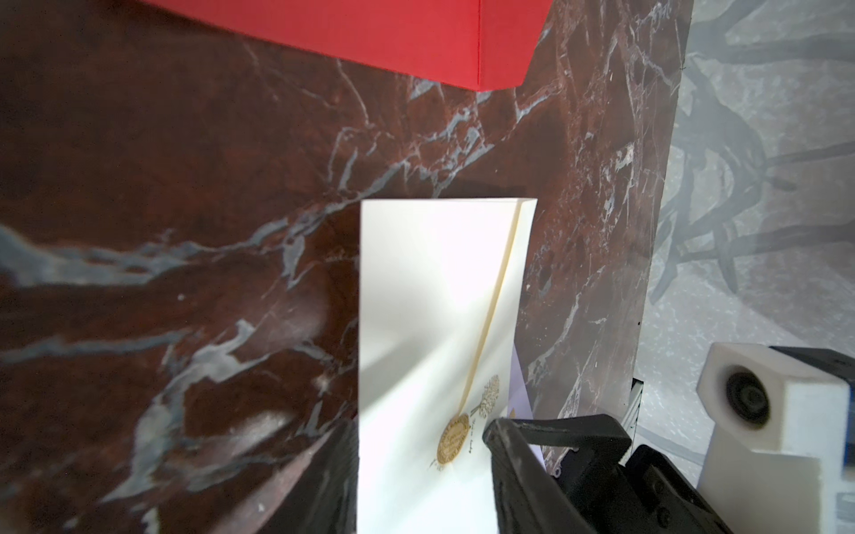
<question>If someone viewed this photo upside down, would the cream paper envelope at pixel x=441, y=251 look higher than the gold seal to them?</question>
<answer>No</answer>
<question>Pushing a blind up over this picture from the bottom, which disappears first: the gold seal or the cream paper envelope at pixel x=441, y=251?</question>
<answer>The gold seal</answer>
